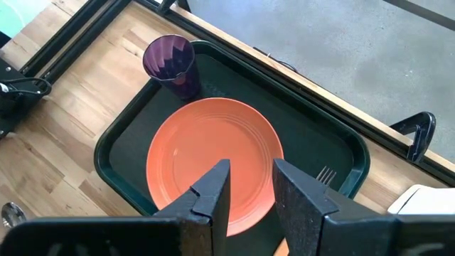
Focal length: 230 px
If the gripper shifted slightly left, as seen from its camera, would its distance to the cup become larger or smaller?
Answer: smaller
When packing items in order from the camera's right side to its left side, would the gripper be packed after the cup?
Answer: no
